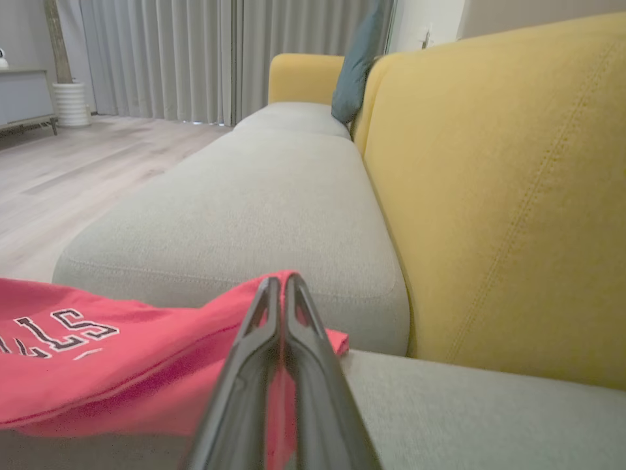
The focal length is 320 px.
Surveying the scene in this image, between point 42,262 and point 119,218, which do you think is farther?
point 42,262

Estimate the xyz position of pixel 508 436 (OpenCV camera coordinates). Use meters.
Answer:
(0.144, 0.149, 0.237)

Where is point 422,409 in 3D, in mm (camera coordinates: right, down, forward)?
(85, 135, 248)

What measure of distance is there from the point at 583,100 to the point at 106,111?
13.635ft

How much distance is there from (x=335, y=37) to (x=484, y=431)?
348.0 centimetres

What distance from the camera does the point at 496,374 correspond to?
32.3 centimetres

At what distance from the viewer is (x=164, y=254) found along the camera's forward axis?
449 mm

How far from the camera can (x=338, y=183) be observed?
790mm

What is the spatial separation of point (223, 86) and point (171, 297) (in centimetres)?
329.2

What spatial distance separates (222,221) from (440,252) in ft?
1.081

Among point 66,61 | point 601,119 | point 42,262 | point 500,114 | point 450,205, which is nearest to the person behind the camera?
point 601,119

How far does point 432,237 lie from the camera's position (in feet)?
1.558

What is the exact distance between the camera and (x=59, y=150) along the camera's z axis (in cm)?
209.5

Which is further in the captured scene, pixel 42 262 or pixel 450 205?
pixel 42 262

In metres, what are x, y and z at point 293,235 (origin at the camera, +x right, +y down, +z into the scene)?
(-0.031, 0.002, 0.515)

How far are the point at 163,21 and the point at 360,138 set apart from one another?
279.6 centimetres

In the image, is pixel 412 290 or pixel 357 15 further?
pixel 357 15

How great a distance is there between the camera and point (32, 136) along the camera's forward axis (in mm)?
2387

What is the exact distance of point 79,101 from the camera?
8.840ft

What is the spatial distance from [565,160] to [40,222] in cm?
157.2

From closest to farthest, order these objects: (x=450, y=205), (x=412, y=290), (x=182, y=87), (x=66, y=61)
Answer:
(x=450, y=205) < (x=412, y=290) < (x=66, y=61) < (x=182, y=87)

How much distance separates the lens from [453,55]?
58.7cm

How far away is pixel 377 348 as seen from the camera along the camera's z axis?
0.447 meters
